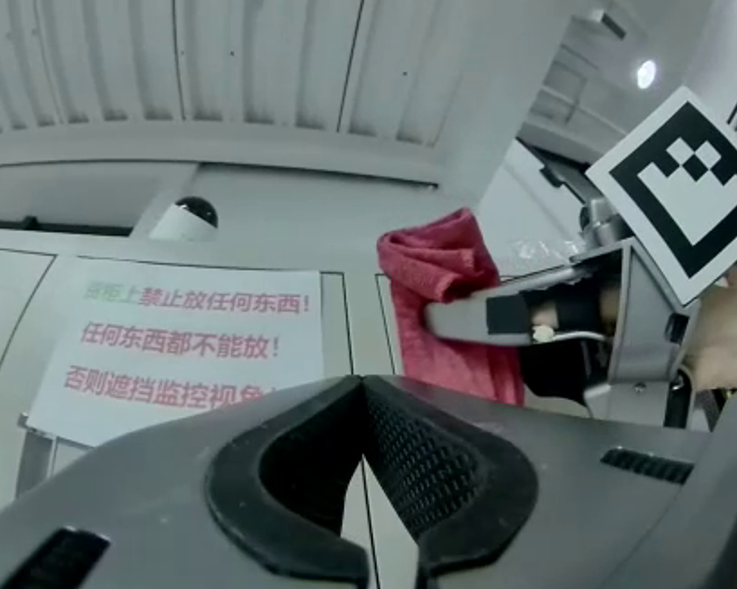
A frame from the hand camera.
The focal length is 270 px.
camera-nearest of the spot at pixel (184, 278) and the spot at pixel (386, 184) ... The spot at pixel (184, 278)
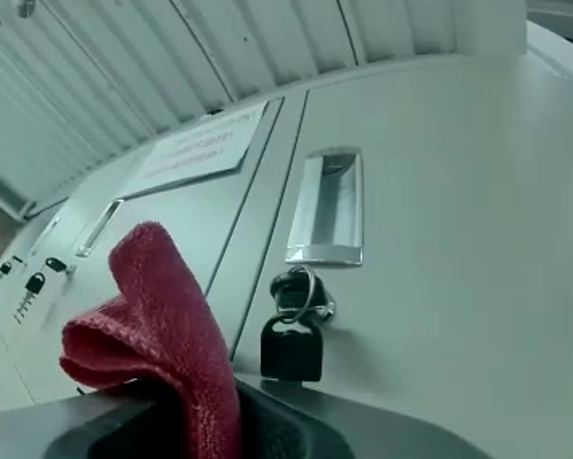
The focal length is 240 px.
camera-nearest of the spot at pixel (55, 301) and the spot at pixel (359, 203) ... The spot at pixel (359, 203)
